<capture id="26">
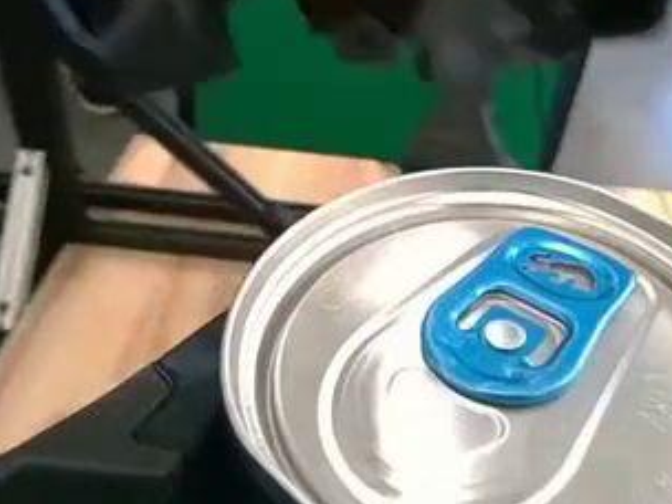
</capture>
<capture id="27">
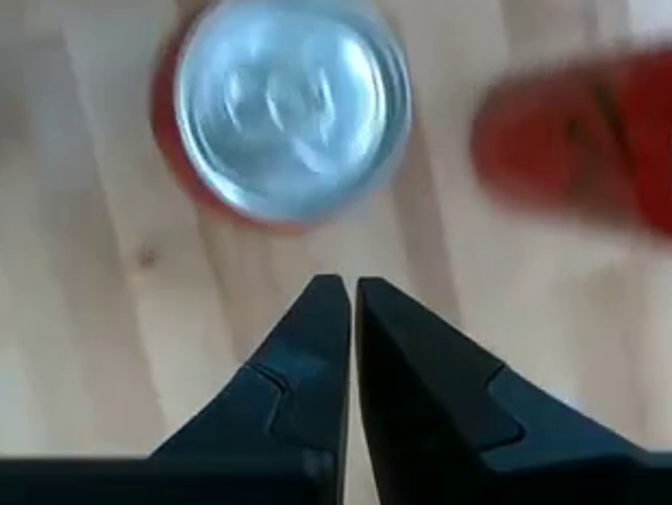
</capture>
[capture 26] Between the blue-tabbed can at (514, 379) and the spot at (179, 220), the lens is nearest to the blue-tabbed can at (514, 379).
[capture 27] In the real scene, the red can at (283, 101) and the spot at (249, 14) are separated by 2.1 cm, point to point.
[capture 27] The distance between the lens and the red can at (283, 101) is 16.3 cm.
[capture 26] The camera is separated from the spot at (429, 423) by 6.7 cm.
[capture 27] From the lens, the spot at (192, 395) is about 29.3 cm away.
